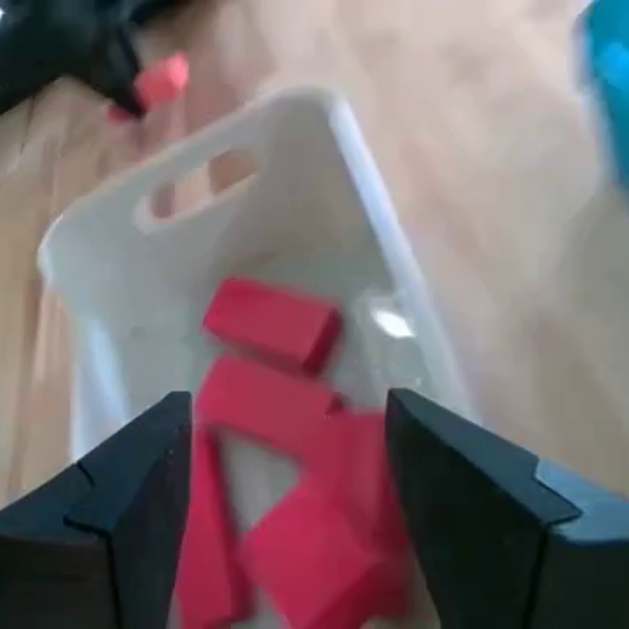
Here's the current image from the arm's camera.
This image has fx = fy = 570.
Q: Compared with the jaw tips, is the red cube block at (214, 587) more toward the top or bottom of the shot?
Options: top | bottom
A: bottom
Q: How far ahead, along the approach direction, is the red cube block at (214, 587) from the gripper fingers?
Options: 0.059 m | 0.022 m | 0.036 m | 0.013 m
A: 0.059 m
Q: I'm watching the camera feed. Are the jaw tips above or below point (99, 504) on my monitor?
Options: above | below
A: above
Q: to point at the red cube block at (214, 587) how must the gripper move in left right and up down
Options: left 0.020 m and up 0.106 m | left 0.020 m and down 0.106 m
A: left 0.020 m and down 0.106 m
